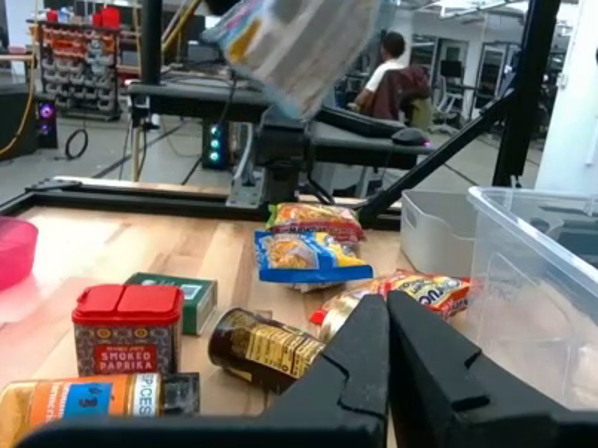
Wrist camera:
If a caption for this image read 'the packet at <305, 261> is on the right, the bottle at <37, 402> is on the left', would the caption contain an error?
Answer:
no
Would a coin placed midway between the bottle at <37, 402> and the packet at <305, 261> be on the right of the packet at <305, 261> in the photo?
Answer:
no
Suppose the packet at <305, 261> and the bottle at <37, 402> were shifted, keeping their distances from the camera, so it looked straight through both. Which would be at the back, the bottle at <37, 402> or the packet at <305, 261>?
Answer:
the packet
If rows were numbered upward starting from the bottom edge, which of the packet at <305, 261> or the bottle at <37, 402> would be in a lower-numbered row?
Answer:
the bottle
